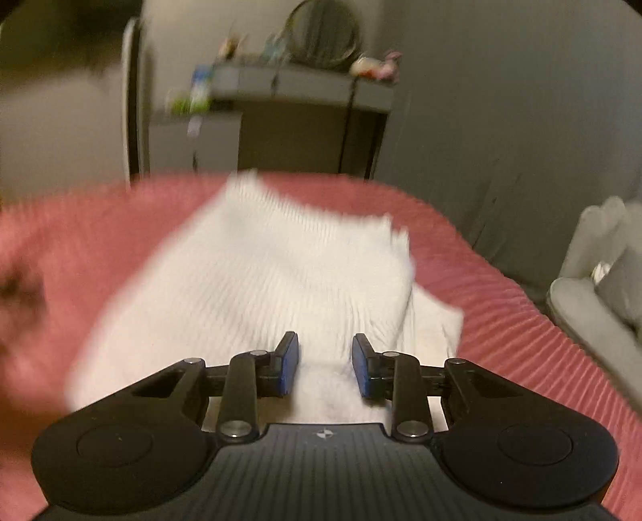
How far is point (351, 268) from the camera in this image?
0.690 ft

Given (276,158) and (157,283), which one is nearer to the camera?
(157,283)

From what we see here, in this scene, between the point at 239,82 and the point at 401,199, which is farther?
the point at 239,82

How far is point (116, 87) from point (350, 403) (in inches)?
69.32

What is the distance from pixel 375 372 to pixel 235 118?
4.039 ft

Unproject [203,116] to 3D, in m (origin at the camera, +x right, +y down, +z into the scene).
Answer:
(-0.481, -0.620, 1.014)

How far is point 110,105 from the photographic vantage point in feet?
3.59

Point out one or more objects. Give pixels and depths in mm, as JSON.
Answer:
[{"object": "grey sofa", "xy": [578, 302], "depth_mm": 464}, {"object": "pink ribbed bedspread", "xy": [501, 304], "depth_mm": 281}, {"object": "white knitted garment", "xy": [257, 276], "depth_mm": 188}]

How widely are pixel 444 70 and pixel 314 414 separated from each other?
1.35 m

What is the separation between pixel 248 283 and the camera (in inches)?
7.07

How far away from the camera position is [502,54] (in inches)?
28.20

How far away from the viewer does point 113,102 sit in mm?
1096

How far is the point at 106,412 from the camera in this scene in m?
0.05

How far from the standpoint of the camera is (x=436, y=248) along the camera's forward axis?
1.195ft

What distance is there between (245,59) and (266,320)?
1393 millimetres

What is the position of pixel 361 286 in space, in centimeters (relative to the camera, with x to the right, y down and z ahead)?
(2.4, 0.9, 19.5)

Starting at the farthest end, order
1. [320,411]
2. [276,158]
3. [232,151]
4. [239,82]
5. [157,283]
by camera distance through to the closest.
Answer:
1. [276,158]
2. [232,151]
3. [239,82]
4. [157,283]
5. [320,411]

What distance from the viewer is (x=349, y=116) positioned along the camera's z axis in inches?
62.44
